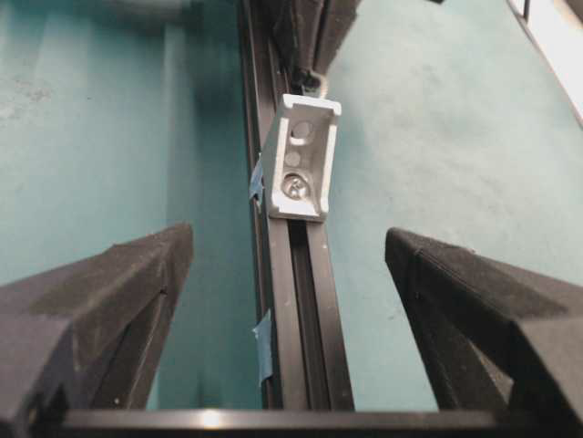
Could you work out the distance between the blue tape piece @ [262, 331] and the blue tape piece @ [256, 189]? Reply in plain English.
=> The blue tape piece @ [262, 331] and the blue tape piece @ [256, 189] are 2.1 inches apart.
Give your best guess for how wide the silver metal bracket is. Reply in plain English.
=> The breadth of the silver metal bracket is about 1.0 inches.
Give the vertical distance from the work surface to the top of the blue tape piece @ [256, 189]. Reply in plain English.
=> The top of the blue tape piece @ [256, 189] is 1.3 inches above the work surface.
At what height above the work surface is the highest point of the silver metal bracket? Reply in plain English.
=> The top of the silver metal bracket is 2.5 inches above the work surface.
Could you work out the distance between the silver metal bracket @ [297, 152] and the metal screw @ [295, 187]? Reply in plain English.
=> distance from the silver metal bracket @ [297, 152] to the metal screw @ [295, 187] is roughly 0.5 inches
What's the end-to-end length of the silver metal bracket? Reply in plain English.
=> In the real world, the longest dimension of the silver metal bracket is about 1.5 inches.
